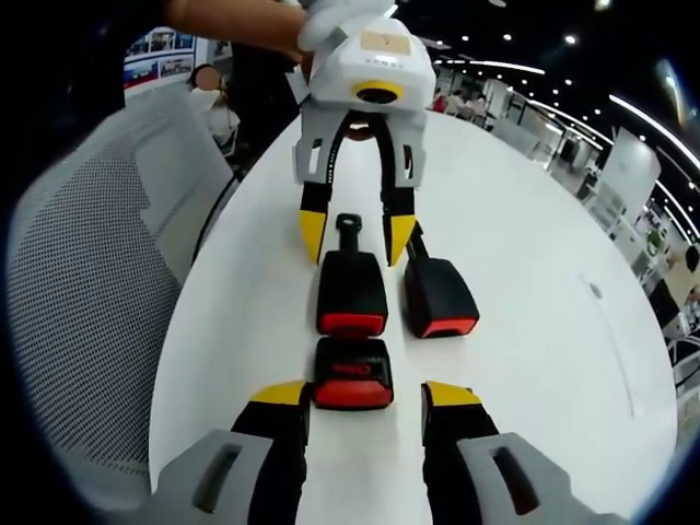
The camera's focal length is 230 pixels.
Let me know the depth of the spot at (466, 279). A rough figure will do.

about 238 millimeters

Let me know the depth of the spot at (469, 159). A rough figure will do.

about 563 millimeters

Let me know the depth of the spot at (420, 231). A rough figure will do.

about 272 millimeters

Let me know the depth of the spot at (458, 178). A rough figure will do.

about 433 millimeters

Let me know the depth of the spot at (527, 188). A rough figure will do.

about 519 millimeters

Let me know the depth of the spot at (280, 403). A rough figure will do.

about 79 millimeters

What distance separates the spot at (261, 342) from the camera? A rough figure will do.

about 166 millimeters

